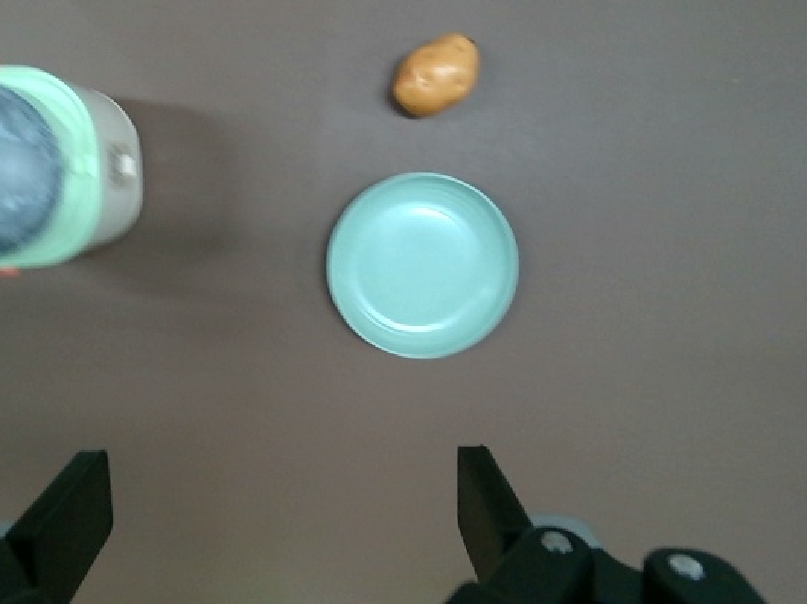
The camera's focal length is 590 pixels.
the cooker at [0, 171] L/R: Left
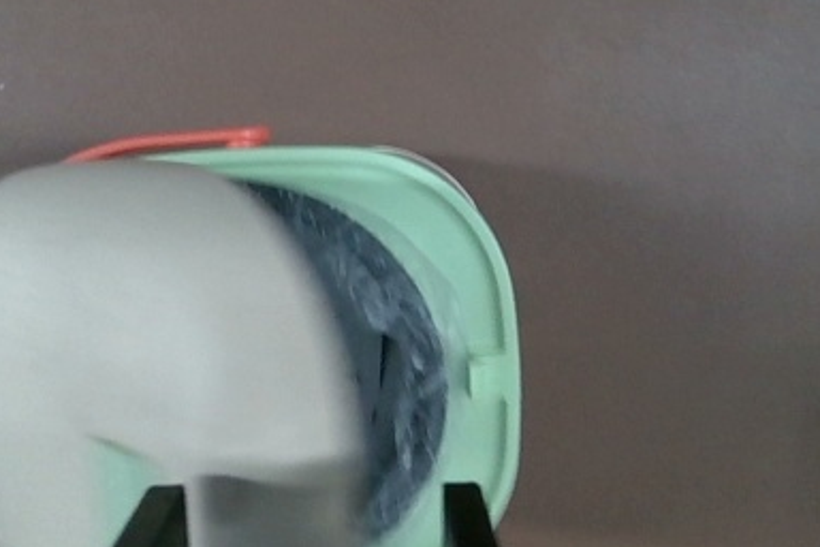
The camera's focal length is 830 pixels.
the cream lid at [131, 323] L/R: Left
